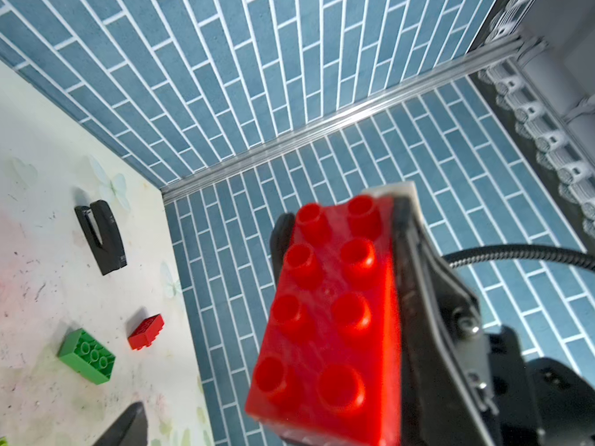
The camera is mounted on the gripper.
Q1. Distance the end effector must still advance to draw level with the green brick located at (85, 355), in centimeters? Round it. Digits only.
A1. 19

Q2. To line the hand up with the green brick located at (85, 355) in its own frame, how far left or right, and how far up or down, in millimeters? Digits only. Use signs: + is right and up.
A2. [-199, -185]

